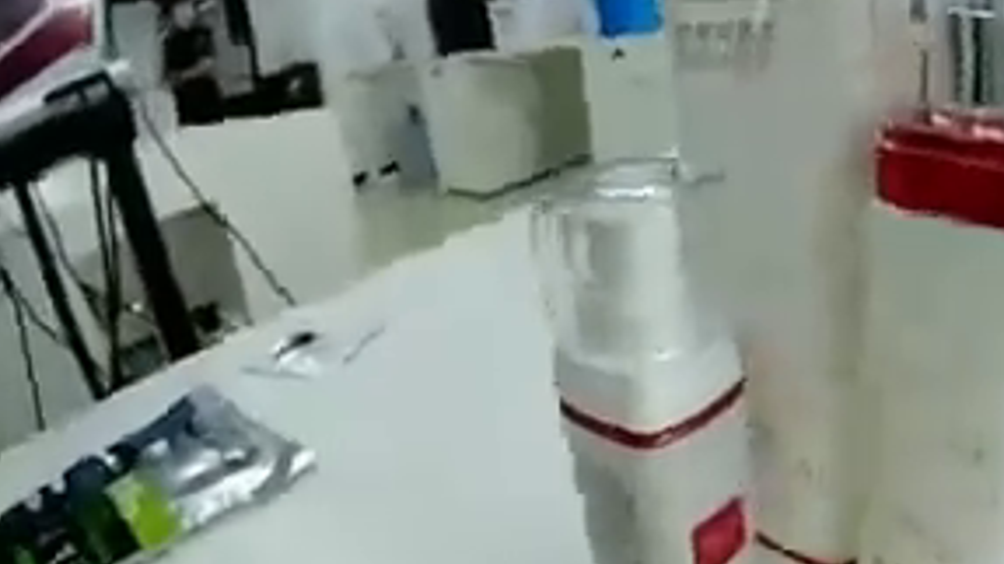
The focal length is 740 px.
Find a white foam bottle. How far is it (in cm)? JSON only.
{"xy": [648, 376], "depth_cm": 11.9}
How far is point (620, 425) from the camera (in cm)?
12.2
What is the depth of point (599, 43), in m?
2.813
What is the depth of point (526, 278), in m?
0.438
